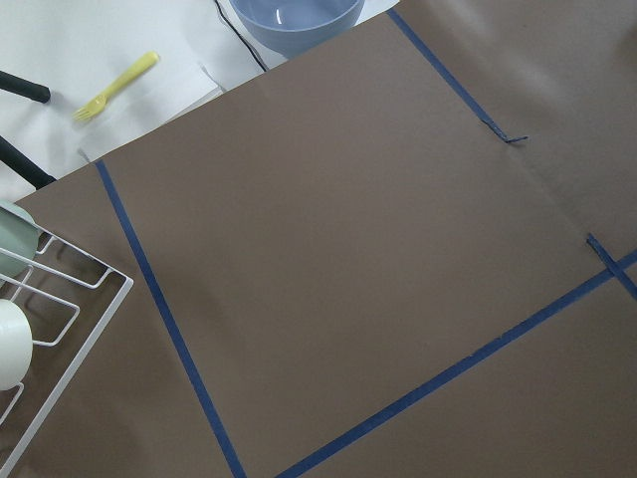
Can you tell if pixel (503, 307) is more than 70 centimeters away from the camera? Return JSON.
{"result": false}
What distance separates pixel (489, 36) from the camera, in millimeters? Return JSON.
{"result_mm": 548}
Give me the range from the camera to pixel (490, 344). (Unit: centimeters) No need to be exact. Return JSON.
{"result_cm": 43}
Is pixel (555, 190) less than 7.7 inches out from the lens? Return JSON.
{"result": false}
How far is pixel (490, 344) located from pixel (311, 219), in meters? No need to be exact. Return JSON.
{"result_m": 0.21}
